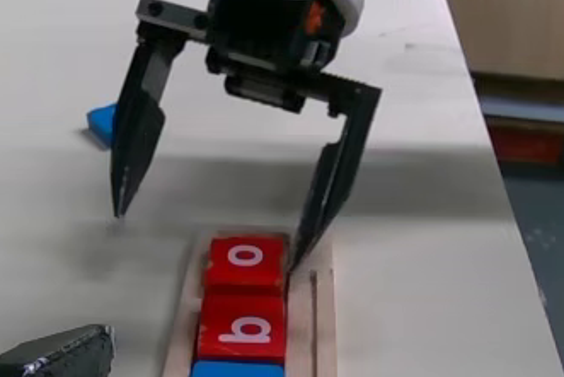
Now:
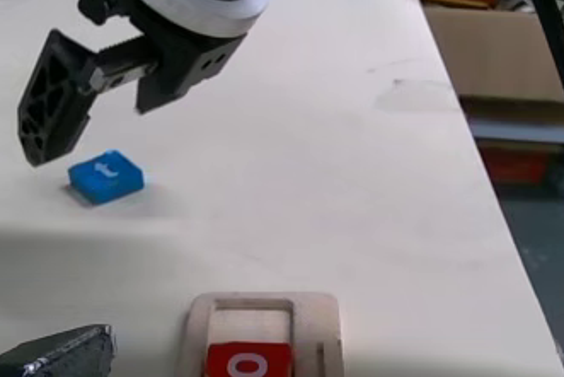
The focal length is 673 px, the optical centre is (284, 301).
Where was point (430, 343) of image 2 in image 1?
[419, 276]
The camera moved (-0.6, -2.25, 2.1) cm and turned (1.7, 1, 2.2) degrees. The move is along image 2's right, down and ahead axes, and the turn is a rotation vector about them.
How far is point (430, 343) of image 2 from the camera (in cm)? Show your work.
In image 1: (419, 276)
Lens distortion: small
Without the rotation = (419, 276) rotated by (-1.7, -1, -2.2) degrees = (406, 291)
Shift in y = 291 − 343 = -52 px
Pixels from centre = 291 − 301 = -10 px
Depth = (focal length × move down − pixels from centre × move ahead) / shift = (673 × (-2.25) − (-10) × 2.1) / (-52) = (-1514.25 − (-21)) / (-52) = -1493.25 / (-52) = 28.7 cm
